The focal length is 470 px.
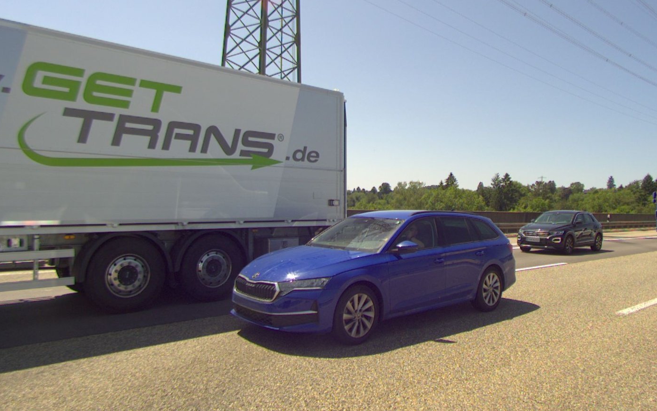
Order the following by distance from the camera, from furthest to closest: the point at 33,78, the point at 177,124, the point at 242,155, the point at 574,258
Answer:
the point at 574,258, the point at 242,155, the point at 177,124, the point at 33,78

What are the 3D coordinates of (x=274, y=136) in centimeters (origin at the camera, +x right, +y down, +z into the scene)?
(-92, -115, 819)

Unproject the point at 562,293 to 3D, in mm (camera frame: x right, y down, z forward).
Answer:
(4181, 1514, 8197)

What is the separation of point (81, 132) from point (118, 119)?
50cm

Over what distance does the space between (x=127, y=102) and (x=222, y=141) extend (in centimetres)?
146

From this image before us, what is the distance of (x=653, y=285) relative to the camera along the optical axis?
909 centimetres

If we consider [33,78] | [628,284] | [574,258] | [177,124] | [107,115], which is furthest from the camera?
[574,258]

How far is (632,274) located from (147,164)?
10.8 meters

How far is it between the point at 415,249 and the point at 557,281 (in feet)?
18.5

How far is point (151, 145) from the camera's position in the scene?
6.85 meters

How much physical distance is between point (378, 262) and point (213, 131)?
3594mm

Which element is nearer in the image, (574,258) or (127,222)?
(127,222)

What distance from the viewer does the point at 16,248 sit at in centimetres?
608

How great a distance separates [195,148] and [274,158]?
1423mm

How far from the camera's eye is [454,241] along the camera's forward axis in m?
6.34

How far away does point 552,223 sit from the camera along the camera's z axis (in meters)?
16.6

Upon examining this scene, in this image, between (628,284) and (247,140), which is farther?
(628,284)

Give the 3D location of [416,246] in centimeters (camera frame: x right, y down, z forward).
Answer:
(120, 54, 632)

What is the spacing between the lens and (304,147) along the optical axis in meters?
8.55

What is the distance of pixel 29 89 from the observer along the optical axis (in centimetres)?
594

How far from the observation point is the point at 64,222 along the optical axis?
6.17 metres

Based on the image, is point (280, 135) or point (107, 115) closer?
point (107, 115)

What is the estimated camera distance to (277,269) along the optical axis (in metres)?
5.33
